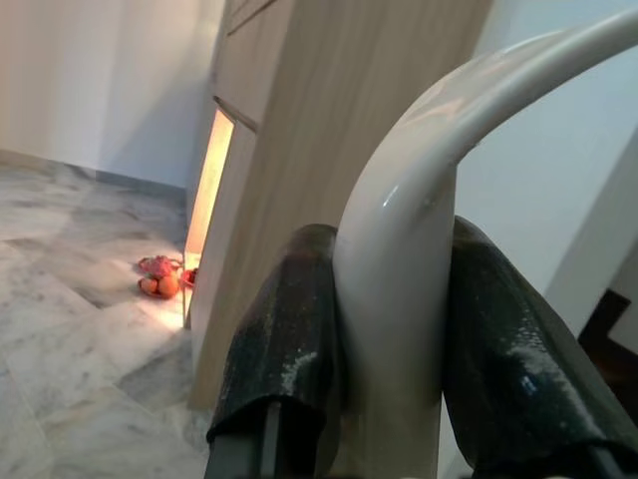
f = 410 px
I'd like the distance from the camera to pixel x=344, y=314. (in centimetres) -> 6.6 centimetres
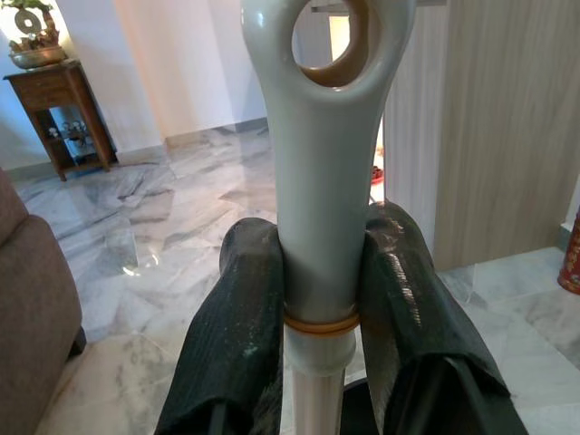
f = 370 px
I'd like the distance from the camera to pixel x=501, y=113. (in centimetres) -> 95.2 centimetres
